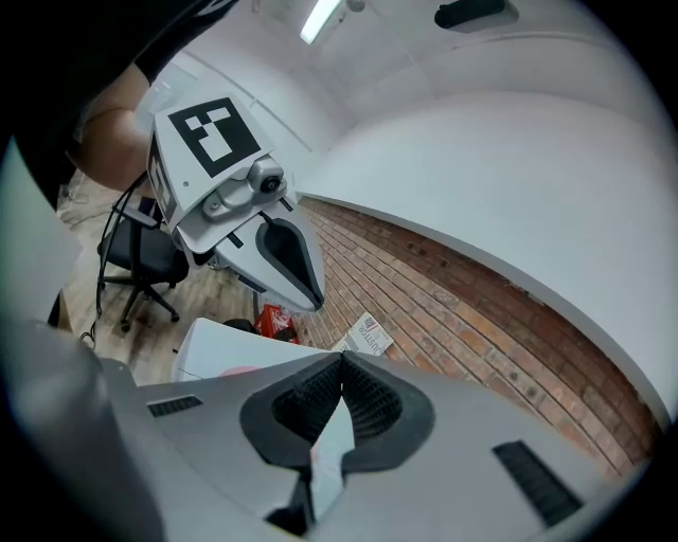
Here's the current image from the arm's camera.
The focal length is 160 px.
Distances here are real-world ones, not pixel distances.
Q: How far is the spot at column 377, row 368 located from the spot at column 445, row 226?
A: ~67.5 centimeters
Q: Which is closer: the spot at column 316, row 161, the spot at column 425, row 218?
A: the spot at column 425, row 218
Q: What is the direct line distance between the spot at column 316, row 161 and the spot at column 425, row 218?
A: ~284.2 centimeters
Q: From the camera, how far is the spot at column 432, row 362?
A: ~51.6 centimeters
Q: How far is the spot at column 432, row 362 to the spot at column 284, row 293?
A: ~63.4 centimeters
Q: Estimate depth: the spot at column 449, row 317.
A: ~55.2 centimeters
